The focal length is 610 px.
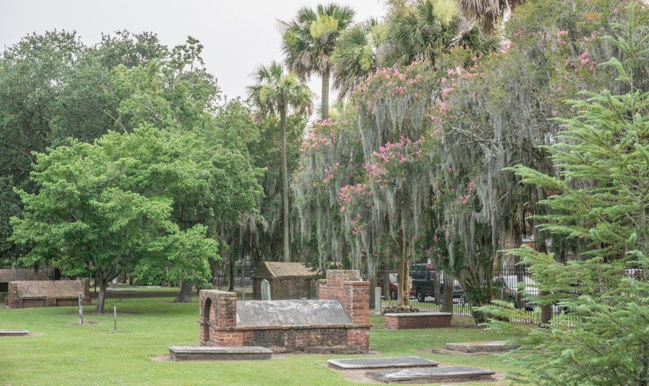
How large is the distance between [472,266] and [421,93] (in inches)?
211

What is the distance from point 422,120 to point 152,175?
37.8 ft

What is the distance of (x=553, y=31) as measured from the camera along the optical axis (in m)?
13.6

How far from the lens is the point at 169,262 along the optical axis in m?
23.9

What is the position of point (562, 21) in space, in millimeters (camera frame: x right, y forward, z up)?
(5306, 13578, 3825)

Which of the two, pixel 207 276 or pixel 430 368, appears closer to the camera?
pixel 430 368

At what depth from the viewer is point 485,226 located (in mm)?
16750

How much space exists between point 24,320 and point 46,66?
1502cm

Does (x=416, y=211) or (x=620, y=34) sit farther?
(x=416, y=211)

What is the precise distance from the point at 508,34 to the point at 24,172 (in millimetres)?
25871

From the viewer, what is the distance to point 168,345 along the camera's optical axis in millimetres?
14523

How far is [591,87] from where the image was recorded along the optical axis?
39.6ft

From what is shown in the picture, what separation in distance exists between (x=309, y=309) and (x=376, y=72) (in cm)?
1075

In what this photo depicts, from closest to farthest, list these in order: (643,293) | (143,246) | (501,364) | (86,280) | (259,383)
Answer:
(643,293) < (259,383) < (501,364) < (143,246) < (86,280)

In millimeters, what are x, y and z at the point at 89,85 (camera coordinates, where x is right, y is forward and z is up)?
(-11354, 29438, 5214)

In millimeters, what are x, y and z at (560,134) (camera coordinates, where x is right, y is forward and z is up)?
(2770, 7145, 685)

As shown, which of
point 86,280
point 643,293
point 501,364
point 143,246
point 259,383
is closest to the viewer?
point 643,293

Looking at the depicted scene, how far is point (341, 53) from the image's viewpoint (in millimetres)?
24375

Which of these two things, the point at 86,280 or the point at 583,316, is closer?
the point at 583,316

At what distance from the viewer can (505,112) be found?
14133mm

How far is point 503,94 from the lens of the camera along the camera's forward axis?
14.0 metres

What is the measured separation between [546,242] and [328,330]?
789 cm

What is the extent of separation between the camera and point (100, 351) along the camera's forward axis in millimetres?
13141
